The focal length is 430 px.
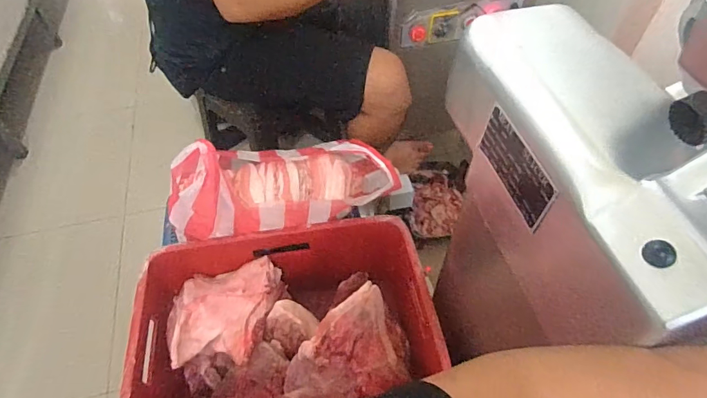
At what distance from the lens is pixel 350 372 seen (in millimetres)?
730

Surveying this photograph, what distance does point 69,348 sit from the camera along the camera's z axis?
1.443m

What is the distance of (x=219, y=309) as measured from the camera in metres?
0.833

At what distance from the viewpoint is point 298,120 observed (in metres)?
1.263

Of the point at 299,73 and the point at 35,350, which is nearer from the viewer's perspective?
the point at 299,73

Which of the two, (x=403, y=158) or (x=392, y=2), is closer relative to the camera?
(x=392, y=2)

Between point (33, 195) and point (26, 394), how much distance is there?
704 mm

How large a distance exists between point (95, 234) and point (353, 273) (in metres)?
1.084

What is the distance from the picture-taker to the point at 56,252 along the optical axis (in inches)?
58.41

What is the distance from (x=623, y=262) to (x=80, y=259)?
163.3 cm

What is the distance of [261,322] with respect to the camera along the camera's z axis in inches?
31.93

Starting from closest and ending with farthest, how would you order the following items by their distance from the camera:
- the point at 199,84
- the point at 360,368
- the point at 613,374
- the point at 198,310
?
1. the point at 613,374
2. the point at 360,368
3. the point at 198,310
4. the point at 199,84

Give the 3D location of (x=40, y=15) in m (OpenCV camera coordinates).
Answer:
(-1.595, -0.935, 2.188)

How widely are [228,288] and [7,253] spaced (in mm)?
1106

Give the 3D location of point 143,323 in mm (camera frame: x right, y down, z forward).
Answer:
(-382, 226, 779)

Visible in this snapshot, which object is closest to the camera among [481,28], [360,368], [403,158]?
[481,28]

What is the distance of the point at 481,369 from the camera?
0.320 m

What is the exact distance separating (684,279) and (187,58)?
43.39 inches

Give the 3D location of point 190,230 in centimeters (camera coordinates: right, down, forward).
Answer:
(-31.2, 6.1, 82.2)

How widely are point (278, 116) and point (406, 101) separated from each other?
42.9cm

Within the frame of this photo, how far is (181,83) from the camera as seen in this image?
1.137 metres

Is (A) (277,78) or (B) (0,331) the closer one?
(A) (277,78)

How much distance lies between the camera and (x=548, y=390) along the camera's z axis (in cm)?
30.4
